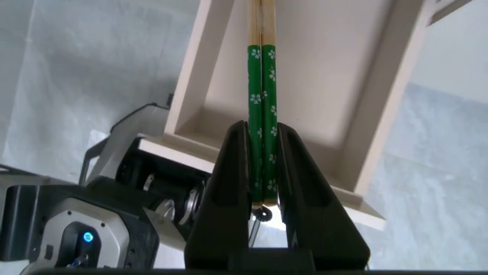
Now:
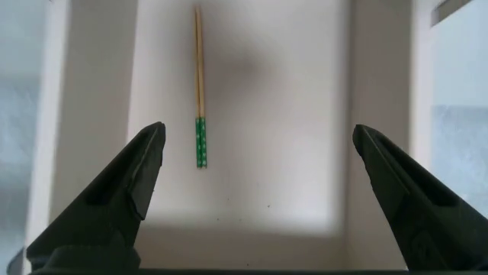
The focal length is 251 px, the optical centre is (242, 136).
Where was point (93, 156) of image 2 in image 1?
[203, 57]
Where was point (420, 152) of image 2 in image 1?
[395, 87]
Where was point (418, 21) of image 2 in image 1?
[421, 12]
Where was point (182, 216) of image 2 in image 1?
[241, 113]
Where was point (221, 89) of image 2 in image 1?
[285, 35]
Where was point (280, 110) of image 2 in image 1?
[321, 58]
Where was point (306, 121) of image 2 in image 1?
[337, 69]
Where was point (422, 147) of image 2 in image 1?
[397, 85]
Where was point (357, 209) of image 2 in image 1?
[354, 130]
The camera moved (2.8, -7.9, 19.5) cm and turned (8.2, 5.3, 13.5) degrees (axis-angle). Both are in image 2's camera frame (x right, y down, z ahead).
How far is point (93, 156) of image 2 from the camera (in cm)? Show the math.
In image 1: (203, 57)
Lens distortion: small
Without the rotation = (203, 57) rotated by (-8.2, -5.3, -13.5) degrees = (167, 107)
Disparity in x = 167 - 93 = 74 px
Pixels from centre = 167 - 242 = -75 px
Depth = (focal length * move right - pixels from centre * move ahead) / disparity = (251 * 2.8 - (-75) * 19.5) / 74 = (702.8 - (-1462.5)) / 74 = 2165.3 / 74 = 29.3 cm
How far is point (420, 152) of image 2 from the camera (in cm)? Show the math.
In image 1: (395, 87)
Lens distortion: small
Without the rotation = (395, 87) rotated by (-8.2, -5.3, -13.5) degrees = (351, 96)
Disparity in x = 351 - 420 = -69 px
Pixels from centre = 351 - 242 = 109 px
Depth = (focal length * move right - pixels from centre * move ahead) / disparity = (251 * 2.8 - 109 * 19.5) / (-69) = (702.8 - 2125.5) / (-69) = -1422.7 / (-69) = 20.6 cm
